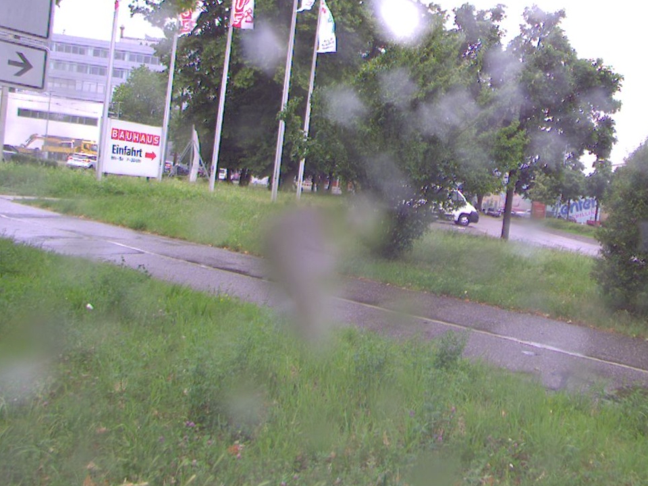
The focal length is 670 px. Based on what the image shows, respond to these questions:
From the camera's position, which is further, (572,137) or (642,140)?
(572,137)

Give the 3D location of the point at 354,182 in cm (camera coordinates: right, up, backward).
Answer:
(64, 120, -1370)

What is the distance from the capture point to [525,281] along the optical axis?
11.4m

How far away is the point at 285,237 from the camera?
14.6 m

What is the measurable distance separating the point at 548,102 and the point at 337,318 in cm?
1485

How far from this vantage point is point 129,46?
8256 mm

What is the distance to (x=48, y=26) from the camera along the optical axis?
8124 millimetres

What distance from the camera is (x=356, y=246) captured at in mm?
15778

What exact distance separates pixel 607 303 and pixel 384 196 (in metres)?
4.74

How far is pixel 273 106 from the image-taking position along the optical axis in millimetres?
50027

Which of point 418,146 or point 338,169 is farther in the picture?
point 338,169

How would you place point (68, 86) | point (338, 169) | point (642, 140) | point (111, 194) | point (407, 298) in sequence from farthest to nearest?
point (111, 194)
point (338, 169)
point (642, 140)
point (407, 298)
point (68, 86)

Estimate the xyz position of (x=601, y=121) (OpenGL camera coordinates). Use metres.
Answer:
(8.73, 3.69, -19.82)

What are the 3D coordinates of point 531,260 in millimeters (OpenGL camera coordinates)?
(4366, -359, -13545)

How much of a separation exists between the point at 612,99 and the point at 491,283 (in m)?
9.96

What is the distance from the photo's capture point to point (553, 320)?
9.01 meters

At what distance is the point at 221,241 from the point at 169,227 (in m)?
1.70

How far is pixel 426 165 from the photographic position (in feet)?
43.3

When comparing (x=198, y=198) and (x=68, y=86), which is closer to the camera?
(x=68, y=86)

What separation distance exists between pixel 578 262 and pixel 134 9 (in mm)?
9681

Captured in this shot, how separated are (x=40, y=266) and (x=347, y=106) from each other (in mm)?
5649

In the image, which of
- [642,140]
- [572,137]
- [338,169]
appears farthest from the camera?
[572,137]

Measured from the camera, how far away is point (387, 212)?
13.4 m
